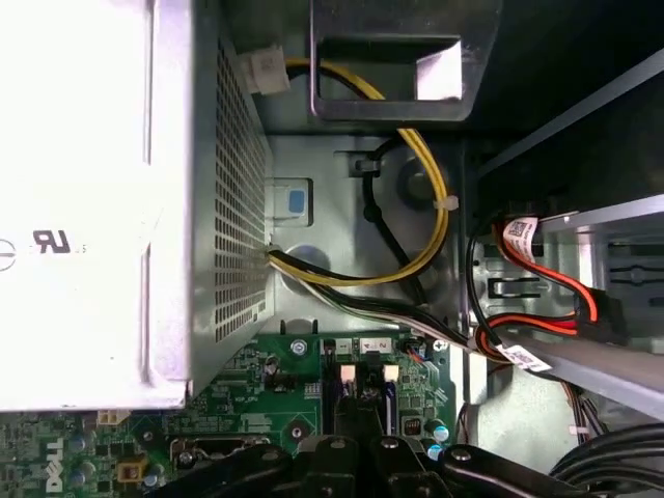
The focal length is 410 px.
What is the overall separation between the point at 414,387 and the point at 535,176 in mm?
118

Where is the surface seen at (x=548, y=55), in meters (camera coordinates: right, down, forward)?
(0.071, -0.065, 0.132)

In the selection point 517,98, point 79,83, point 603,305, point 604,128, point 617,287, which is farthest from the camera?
point 617,287

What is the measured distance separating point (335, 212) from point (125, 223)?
0.530 ft

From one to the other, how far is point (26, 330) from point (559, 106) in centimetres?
19.9

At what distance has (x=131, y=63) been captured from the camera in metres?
0.072

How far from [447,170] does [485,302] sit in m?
0.075

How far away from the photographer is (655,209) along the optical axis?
0.107m

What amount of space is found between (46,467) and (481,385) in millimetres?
227

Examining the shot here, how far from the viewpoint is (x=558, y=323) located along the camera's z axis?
159mm

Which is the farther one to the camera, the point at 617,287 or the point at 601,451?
the point at 617,287

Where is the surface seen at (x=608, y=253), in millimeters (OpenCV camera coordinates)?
(154, -1, 226)

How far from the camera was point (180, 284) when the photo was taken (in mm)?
71

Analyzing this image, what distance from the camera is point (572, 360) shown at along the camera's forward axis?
13.3 cm

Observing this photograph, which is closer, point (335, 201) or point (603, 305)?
point (603, 305)

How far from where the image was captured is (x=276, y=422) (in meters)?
0.210

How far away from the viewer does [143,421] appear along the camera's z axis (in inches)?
8.14

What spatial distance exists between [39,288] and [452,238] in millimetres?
197

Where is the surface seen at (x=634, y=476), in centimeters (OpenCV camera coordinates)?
(11.3, 8.3, 15.1)

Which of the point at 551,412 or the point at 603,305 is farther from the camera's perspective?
the point at 551,412

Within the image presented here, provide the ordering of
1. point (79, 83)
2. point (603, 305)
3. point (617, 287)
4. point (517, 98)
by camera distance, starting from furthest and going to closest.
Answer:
point (617, 287) → point (517, 98) → point (603, 305) → point (79, 83)

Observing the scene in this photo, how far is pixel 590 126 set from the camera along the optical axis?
0.429 feet

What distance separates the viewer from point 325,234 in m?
0.226
